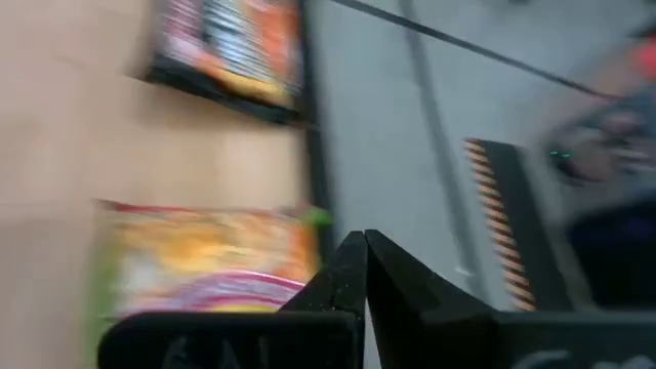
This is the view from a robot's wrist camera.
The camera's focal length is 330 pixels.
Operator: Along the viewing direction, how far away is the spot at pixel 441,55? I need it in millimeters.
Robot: 1996
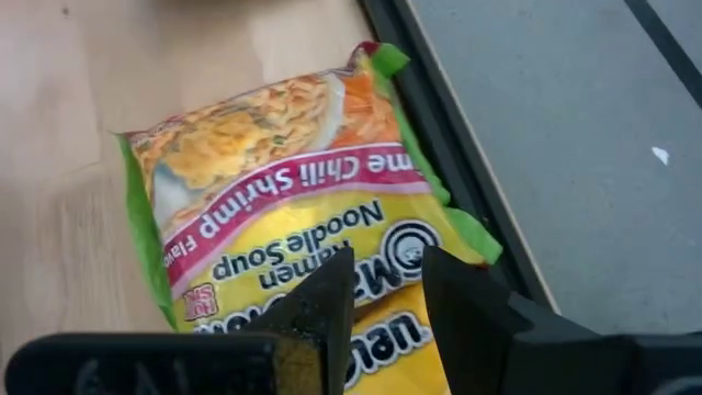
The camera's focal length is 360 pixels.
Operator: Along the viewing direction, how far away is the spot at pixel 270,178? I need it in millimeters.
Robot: 141
